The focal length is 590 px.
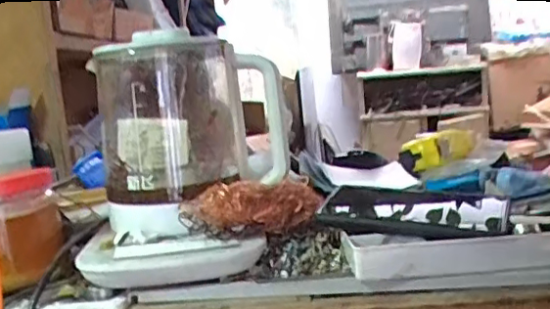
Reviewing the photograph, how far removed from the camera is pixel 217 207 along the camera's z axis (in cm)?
50.2

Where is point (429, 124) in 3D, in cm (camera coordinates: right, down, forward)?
(65.1, -12.6, 247.3)

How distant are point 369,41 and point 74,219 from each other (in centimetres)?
173.4

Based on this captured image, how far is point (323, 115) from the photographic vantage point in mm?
2664

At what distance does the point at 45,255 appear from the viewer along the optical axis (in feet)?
1.879

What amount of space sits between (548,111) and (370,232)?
2.270 m

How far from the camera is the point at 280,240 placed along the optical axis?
1.735 feet

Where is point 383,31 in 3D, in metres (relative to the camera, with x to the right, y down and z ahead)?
(0.398, -0.452, 2.154)

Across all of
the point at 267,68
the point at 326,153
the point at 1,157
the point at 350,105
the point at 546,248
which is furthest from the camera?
the point at 350,105

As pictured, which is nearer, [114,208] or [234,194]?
[234,194]

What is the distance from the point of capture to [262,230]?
0.527 meters

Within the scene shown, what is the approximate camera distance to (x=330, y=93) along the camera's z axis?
2573mm

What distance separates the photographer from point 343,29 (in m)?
2.193

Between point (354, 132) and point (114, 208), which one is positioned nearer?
point (114, 208)

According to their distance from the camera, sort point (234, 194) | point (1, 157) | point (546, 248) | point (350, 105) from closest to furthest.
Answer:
point (546, 248), point (234, 194), point (1, 157), point (350, 105)

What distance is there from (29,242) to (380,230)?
0.331 meters

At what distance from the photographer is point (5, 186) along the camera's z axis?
540 millimetres

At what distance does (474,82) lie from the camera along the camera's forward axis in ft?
8.133

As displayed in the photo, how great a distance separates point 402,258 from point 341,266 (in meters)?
0.063

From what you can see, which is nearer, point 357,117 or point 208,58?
point 208,58

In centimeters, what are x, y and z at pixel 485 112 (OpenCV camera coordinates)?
(89.8, -17.7, 249.0)

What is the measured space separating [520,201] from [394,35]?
1594 mm

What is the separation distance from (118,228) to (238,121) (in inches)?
6.16
